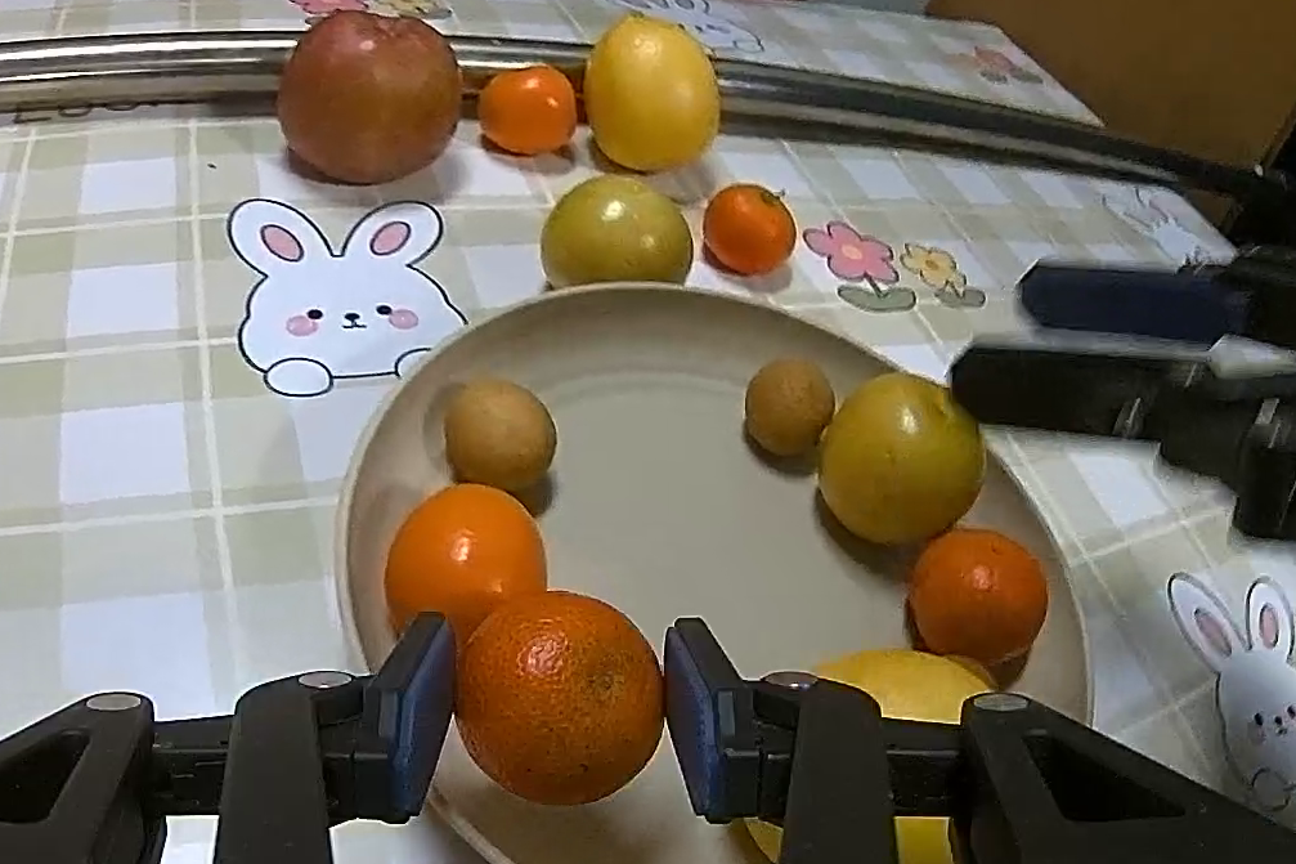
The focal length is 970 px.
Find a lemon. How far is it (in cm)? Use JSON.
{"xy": [654, 110], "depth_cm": 33.2}
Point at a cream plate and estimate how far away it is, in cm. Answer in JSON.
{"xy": [662, 516], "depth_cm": 24.3}
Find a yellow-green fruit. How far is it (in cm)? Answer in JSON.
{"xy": [905, 459], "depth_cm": 22.5}
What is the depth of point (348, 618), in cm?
17.9
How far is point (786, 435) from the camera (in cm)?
25.8
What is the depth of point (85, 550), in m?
0.20
